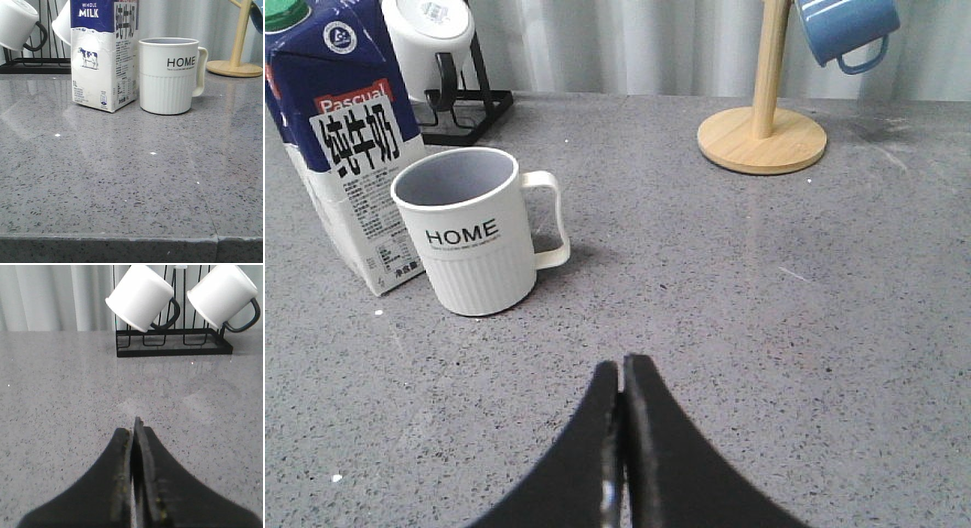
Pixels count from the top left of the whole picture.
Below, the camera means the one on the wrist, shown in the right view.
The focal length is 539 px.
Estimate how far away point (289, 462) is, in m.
0.307
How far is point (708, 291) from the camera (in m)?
0.391
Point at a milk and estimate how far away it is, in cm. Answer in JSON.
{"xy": [344, 143], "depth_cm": 34.4}
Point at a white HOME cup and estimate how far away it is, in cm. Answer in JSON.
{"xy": [476, 235], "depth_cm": 34.1}
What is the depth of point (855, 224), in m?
0.438
